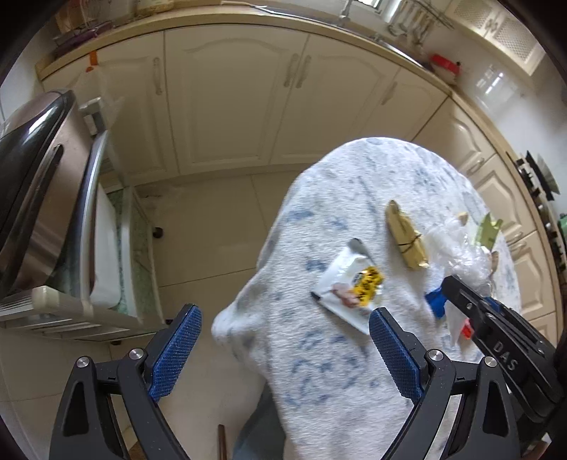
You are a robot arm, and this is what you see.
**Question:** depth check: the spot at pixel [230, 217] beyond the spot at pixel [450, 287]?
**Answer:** yes

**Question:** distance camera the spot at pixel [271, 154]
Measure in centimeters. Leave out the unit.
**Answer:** 95.3

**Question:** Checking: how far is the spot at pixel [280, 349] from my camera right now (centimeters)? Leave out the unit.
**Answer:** 14.6

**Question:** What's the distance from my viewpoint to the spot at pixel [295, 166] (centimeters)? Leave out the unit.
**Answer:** 108.4

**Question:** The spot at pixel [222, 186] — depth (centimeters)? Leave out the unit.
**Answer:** 100.4

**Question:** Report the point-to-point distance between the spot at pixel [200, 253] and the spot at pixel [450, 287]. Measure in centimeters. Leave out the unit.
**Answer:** 87.2

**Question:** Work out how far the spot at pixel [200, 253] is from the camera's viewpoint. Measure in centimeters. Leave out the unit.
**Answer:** 86.7

